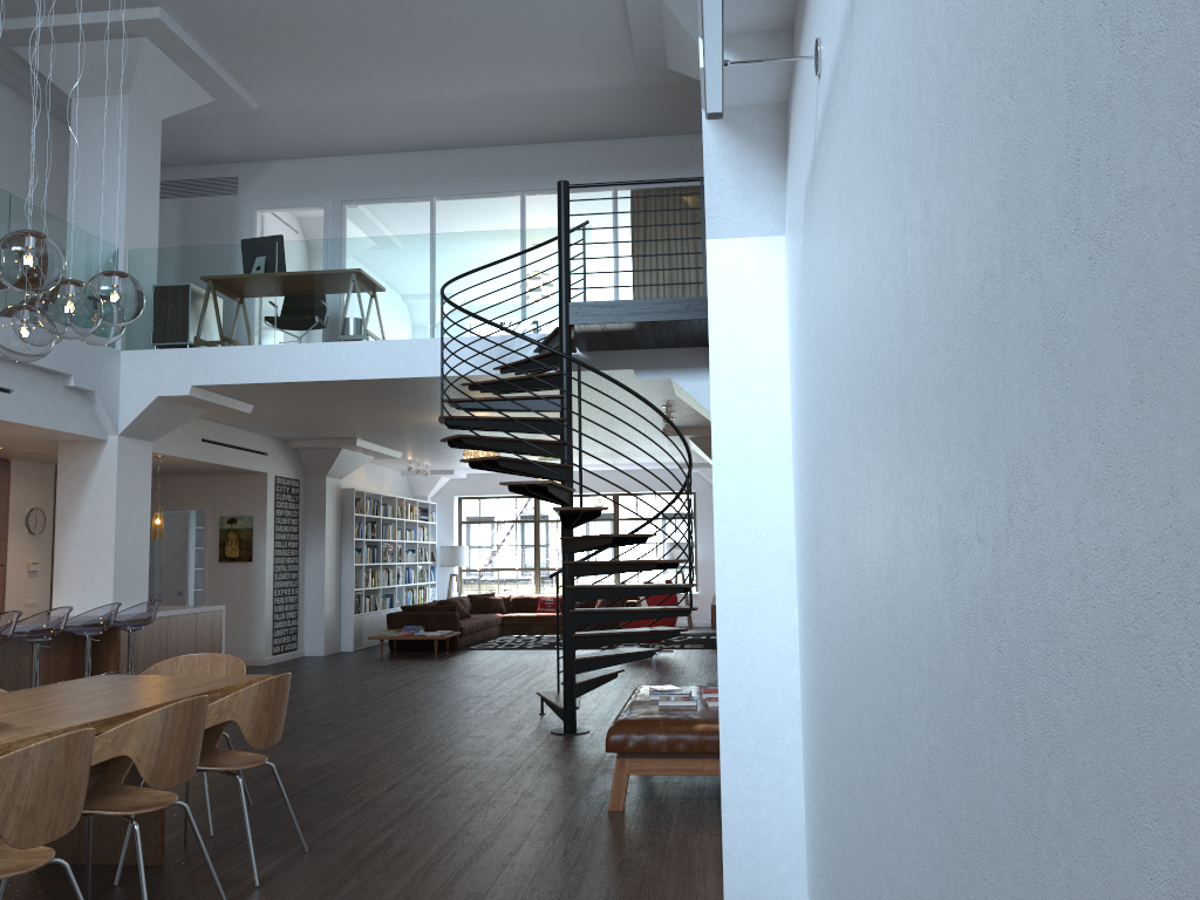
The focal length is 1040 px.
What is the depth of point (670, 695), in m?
6.426
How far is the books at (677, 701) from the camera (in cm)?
617.7
